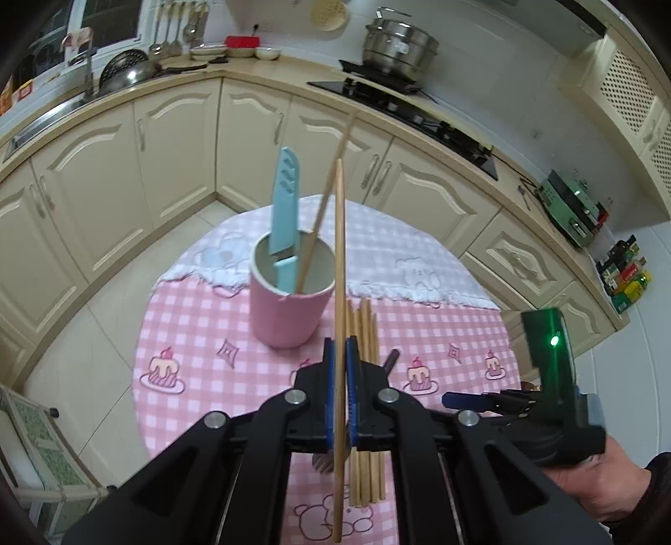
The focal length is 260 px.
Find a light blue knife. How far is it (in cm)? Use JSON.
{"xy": [285, 237], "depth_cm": 23.4}
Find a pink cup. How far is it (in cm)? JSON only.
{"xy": [283, 318], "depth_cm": 22.3}
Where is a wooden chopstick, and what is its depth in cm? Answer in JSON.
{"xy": [304, 266], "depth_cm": 24.5}
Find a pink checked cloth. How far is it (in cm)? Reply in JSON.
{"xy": [199, 356], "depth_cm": 24.2}
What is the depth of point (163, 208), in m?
1.003
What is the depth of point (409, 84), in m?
0.706
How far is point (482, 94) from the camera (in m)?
0.834
